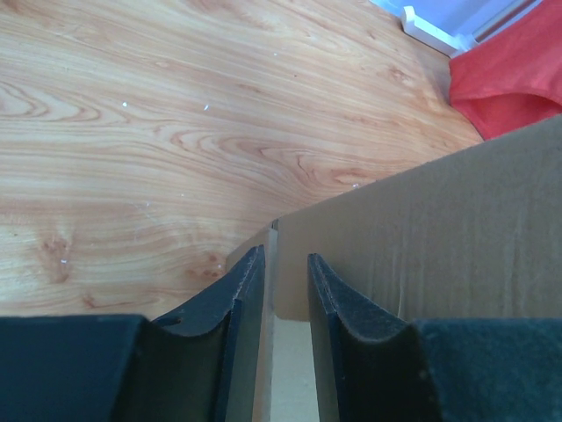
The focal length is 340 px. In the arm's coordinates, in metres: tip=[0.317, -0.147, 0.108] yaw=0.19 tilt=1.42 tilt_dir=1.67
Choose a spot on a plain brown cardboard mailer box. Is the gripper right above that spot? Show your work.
Plain brown cardboard mailer box: at (455, 236)
Spot straight below the gripper: (204, 305)
Offset right in the picture ~ 0.012 m
Offset up in the picture ~ -0.017 m (measured in the arm's xy plane; from this camera angle, the point appears above the landing spot)
Picture right, in the arm's axes = (cos(yaw), sin(yaw)) = (cos(0.19), sin(0.19)) = (0.982, 0.189)
Picture up, in the arm's axes = (-sin(yaw), cos(yaw)) = (-0.189, 0.982)
Move = offset right * picture right + offset up * picture up = 0.012 * (0.982, 0.189) + (-0.017) * (-0.189, 0.982) = (0.015, -0.014) m
New position = tip + move = (0.317, -0.147) + (0.015, -0.014) = (0.332, -0.161) m
Distance to move = sqrt(0.015**2 + (-0.014)**2) = 0.021 m
Lined up (within 0.02 m)? 0.021 >= 0.02, so no
